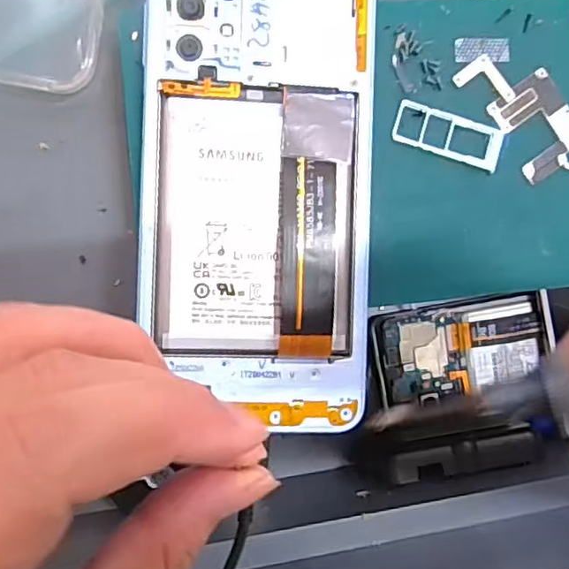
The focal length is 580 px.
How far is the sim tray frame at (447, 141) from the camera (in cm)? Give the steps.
Opposite edges: (394, 119), (500, 153)
True size ≈ 3.9 cm
Size in the image = sqrt((500 - 394)^2 + (153 - 119)^2) = 111 px
Depth = focal length * true size / size in the image = 580 * 3.9 / 111 = 20.4 cm
